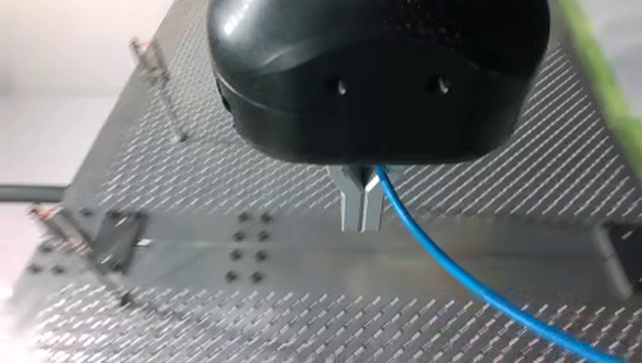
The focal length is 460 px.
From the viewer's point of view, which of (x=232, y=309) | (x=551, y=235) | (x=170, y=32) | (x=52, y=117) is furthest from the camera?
(x=52, y=117)

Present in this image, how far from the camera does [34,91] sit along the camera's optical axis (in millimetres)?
1812

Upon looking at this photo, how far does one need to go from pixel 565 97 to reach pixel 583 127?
2.98 inches

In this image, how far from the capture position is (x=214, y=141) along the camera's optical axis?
70.5 cm

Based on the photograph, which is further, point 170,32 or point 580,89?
point 170,32

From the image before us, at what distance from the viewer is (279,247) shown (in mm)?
568

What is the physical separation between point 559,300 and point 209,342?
38.1 cm

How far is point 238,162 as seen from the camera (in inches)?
26.48

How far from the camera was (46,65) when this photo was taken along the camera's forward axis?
5.621ft

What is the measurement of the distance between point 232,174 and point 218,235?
0.11m

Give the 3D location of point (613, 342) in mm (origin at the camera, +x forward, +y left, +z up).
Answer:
(473, -296, -155)

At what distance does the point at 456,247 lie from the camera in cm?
56.0

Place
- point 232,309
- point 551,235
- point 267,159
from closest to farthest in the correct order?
point 232,309 → point 551,235 → point 267,159

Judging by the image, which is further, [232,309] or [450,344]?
[232,309]

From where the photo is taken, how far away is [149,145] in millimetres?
703

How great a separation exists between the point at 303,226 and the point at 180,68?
43.8cm

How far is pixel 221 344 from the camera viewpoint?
48.7 centimetres

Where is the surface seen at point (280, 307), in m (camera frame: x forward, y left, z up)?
(0.513, 0.049, -0.129)

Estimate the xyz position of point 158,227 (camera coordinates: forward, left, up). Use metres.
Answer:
(0.596, 0.215, -0.046)

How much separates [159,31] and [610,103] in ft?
2.74

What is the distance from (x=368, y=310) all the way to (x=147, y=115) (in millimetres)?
489

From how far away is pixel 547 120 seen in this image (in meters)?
0.71
